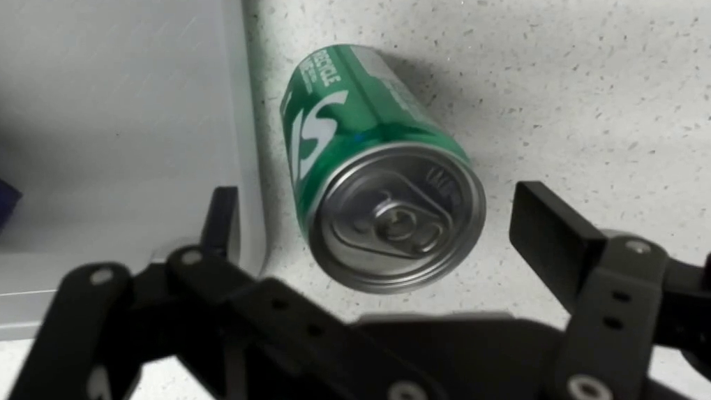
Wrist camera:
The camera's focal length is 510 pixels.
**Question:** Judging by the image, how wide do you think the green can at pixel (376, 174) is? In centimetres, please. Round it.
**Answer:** about 5 cm

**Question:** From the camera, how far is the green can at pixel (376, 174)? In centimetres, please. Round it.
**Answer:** about 14 cm

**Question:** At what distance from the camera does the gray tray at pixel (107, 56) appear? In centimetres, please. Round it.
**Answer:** about 23 cm

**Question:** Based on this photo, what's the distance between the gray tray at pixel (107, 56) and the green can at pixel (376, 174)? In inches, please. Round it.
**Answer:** about 6 in

